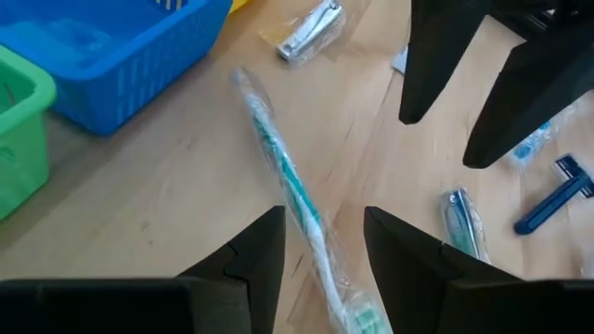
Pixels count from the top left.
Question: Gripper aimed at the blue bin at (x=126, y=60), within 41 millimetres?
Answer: Nope.

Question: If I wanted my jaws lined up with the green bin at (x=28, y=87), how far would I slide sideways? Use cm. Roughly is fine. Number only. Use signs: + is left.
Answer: 9

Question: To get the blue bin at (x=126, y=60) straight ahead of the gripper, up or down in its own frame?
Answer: up

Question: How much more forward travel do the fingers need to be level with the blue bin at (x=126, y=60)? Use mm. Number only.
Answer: 13

